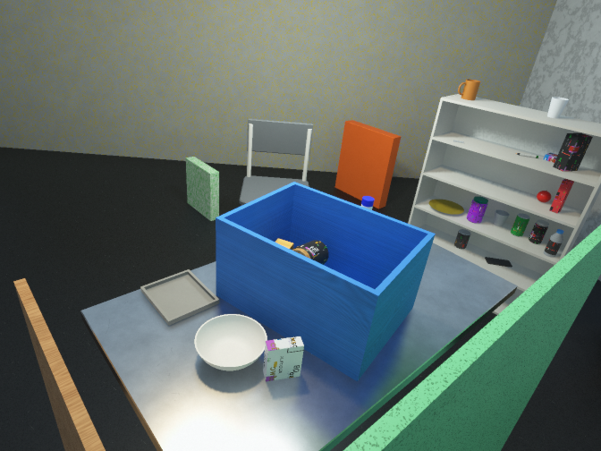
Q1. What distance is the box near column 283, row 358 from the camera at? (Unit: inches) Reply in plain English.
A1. About 31 inches.

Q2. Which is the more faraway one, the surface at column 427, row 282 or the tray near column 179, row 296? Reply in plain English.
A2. The farther one is the surface at column 427, row 282.

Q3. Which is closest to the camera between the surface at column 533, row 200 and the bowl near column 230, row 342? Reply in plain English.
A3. The bowl near column 230, row 342 sits closer.

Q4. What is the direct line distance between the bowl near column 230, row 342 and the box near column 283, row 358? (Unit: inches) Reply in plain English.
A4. Roughly 6 inches.

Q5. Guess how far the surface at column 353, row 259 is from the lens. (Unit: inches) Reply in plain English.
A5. It's 43 inches away.

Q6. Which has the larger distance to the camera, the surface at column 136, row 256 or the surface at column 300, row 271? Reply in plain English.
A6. It's the surface at column 136, row 256.

